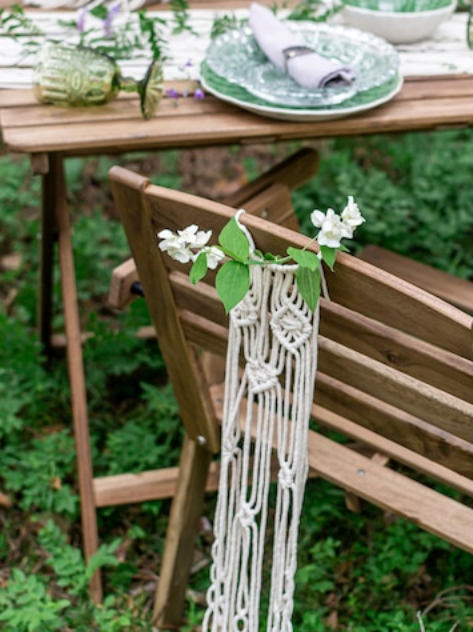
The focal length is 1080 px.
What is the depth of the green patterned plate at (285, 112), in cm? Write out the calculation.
Edges: (199, 82), (399, 92)
Real size ≈ 36.2 cm
Size in the image = √((399 − 199)² + (92 − 82)²) = 200 px
Distance = focal length × real size / size in the image = 1080 × 36.2 / 200 = 195.5 cm
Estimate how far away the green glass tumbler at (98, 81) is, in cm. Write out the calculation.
Edges: (33, 71), (162, 89)
Real size ≈ 23.5 cm
Size in the image = √((162 − 33)² + (89 − 71)²) = 130 px
Distance = focal length × real size / size in the image = 1080 × 23.5 / 130 = 195.2 cm
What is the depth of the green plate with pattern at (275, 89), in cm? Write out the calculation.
Edges: (200, 68), (401, 68)
Real size ≈ 39.1 cm
Size in the image = 401 − 200 = 201 px
Distance = focal length × real size / size in the image = 1080 × 39.1 / 201 = 210.1 cm
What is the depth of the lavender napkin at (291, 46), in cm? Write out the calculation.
Edges: (249, 10), (350, 83)
Real size ≈ 23.3 cm
Size in the image = √((350 − 249)² + (83 − 10)²) = 125 px
Distance = focal length × real size / size in the image = 1080 × 23.3 / 125 = 201.3 cm
